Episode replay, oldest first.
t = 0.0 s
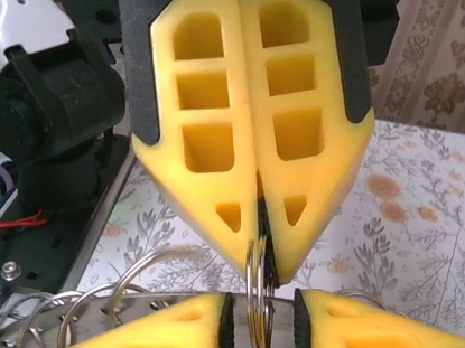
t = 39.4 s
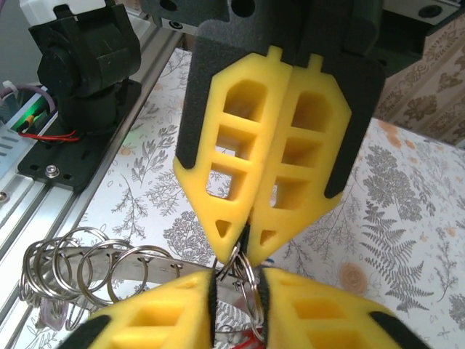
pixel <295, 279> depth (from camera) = 80 mm
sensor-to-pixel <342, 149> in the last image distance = 83 mm
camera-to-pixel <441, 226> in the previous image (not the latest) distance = 445 mm
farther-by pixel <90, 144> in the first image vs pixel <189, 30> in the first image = 269 mm
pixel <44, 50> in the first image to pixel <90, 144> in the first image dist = 87 mm
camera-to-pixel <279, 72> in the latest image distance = 75 mm
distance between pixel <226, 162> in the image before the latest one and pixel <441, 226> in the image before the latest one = 410 mm
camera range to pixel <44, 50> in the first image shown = 307 mm
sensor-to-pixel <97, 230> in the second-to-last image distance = 392 mm
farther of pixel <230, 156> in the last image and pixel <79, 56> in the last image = pixel <79, 56> in the last image
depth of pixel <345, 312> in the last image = 63 mm
